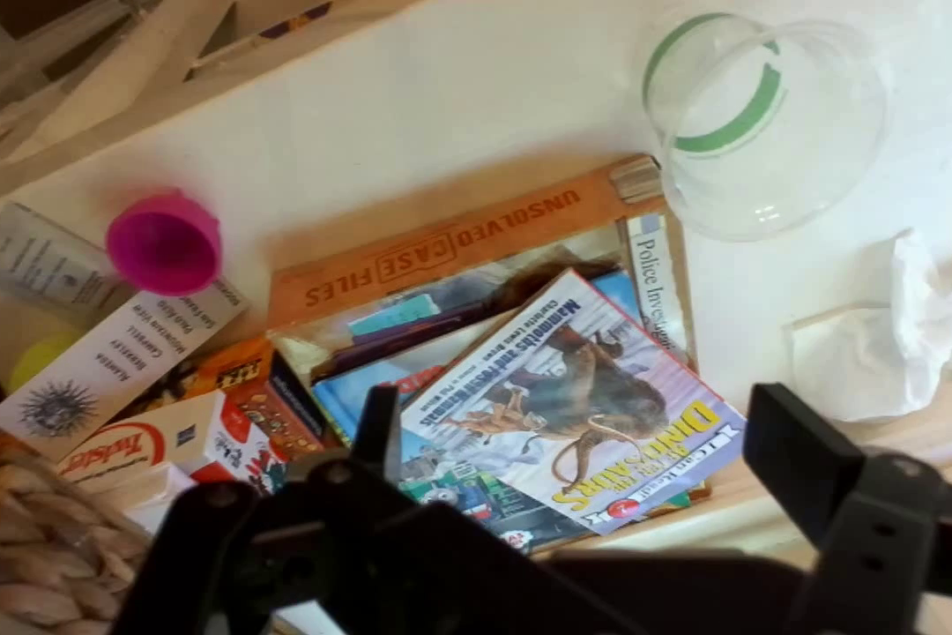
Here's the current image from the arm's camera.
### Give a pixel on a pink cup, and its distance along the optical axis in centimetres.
(164, 243), 38.4 centimeters

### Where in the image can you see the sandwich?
Can't see any sandwich.

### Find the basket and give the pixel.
(21, 552)

